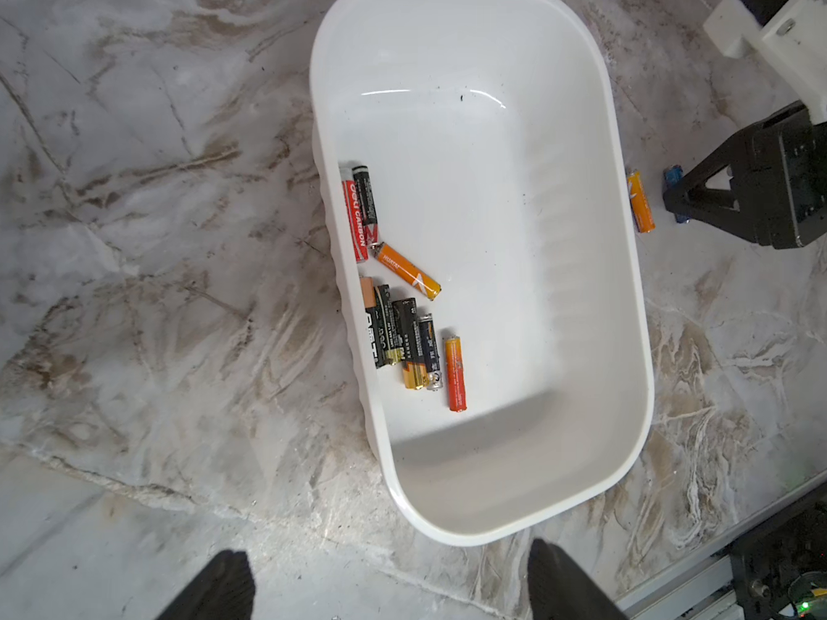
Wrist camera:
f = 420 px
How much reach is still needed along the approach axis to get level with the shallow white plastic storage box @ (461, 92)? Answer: 0.233 meters
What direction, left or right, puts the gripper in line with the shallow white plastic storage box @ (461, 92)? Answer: right
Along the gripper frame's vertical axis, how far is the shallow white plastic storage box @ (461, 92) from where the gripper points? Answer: up 0.096 meters
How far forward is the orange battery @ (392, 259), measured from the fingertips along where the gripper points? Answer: 0.172 meters
